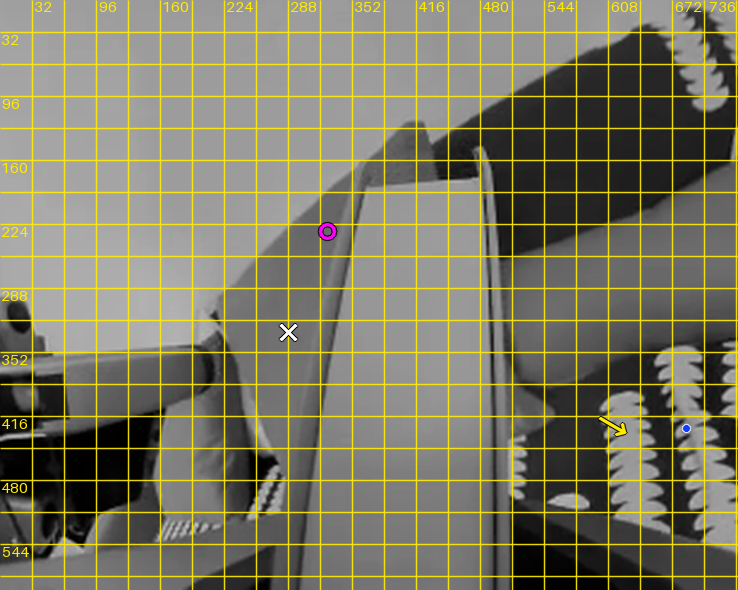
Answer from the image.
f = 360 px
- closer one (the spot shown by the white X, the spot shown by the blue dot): spot shown by the blue dot
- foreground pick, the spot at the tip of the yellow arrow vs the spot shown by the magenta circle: spot at the tip of the yellow arrow
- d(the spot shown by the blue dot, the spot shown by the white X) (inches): 19
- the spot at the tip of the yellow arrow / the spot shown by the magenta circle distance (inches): 15
